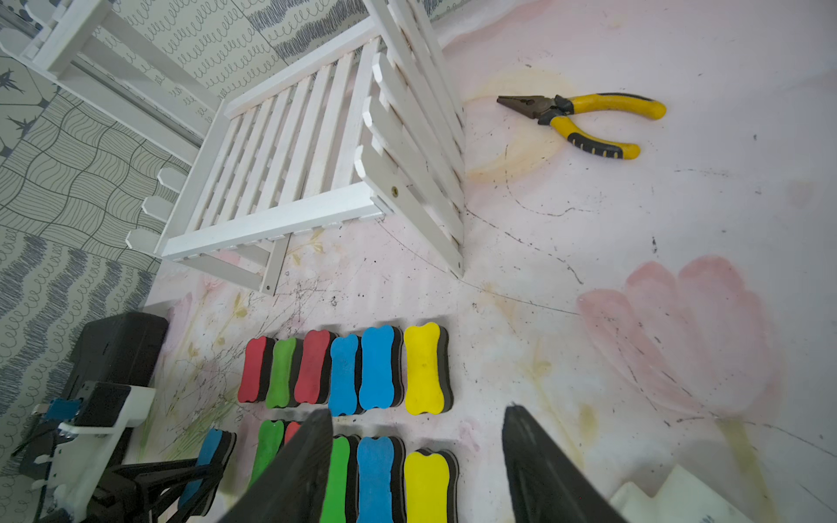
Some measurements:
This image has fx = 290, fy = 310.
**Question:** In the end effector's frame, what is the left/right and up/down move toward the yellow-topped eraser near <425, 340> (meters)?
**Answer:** You'd move 0.009 m right and 0.094 m down.

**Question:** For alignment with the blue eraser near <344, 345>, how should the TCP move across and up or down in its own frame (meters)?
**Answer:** Go 0.075 m left and 0.129 m down.

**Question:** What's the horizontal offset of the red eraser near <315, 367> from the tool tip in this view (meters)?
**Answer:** 0.109 m left, more or less.

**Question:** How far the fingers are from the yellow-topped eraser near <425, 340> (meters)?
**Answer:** The gap is 0.171 m.

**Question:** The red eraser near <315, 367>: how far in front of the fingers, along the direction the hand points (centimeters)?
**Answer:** About 17.0 cm, forward only.

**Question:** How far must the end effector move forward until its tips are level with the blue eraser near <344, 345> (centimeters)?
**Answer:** Roughly 17.3 cm ahead of the tips.

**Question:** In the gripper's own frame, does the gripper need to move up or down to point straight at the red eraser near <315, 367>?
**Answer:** You'd move down.

